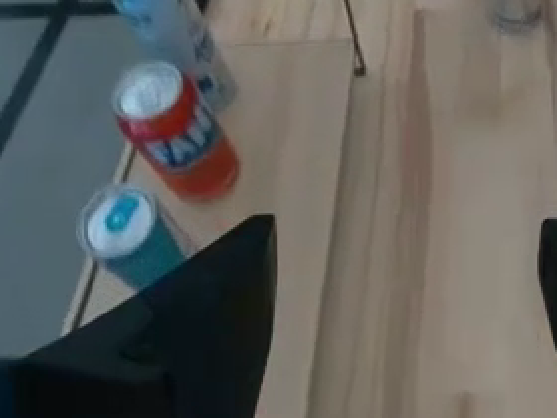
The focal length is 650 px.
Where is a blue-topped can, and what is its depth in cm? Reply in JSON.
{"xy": [134, 241], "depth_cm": 39.2}
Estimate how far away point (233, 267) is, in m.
0.082
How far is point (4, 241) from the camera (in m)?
1.655
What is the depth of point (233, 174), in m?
0.553
